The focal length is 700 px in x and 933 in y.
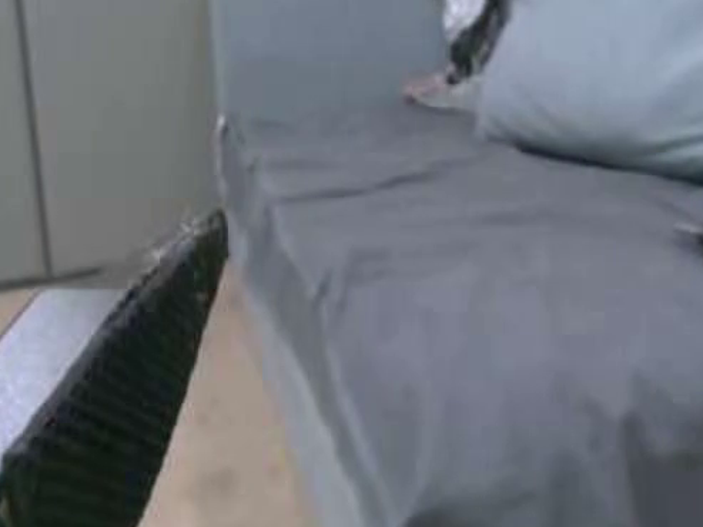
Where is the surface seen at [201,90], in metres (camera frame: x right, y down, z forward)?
(-0.360, -0.319, 1.783)

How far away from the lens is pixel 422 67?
5.501ft

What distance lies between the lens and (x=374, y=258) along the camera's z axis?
59.3cm

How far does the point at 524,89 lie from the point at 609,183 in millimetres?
243

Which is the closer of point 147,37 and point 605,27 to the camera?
point 605,27

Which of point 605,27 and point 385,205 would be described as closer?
point 385,205

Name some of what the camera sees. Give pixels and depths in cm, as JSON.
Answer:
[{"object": "sofa", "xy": [495, 295], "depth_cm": 53.3}]

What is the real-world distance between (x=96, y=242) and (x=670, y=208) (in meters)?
1.45

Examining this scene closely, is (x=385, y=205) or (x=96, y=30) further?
(x=96, y=30)

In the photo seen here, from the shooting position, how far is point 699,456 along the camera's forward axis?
1.358ft

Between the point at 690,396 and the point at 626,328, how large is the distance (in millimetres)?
62

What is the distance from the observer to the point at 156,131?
178.2 cm

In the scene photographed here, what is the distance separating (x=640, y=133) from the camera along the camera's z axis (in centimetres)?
84.7

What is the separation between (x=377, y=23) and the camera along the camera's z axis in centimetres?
165.1

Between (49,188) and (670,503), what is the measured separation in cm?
163.1

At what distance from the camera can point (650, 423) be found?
0.41 meters

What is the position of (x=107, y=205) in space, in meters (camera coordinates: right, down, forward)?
(-0.576, -0.107, 1.800)

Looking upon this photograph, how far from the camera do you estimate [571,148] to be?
37.61 inches
